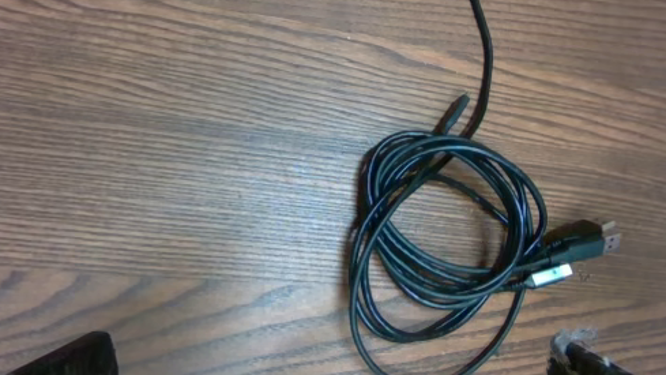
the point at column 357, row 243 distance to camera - 25.1 cm.
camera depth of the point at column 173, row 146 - 25.3 cm.
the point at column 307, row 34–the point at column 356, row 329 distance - 18.3 cm.
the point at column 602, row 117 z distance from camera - 33.1 cm.
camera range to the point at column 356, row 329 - 24.2 cm.
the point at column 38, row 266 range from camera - 22.6 cm.
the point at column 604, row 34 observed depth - 34.6 cm.
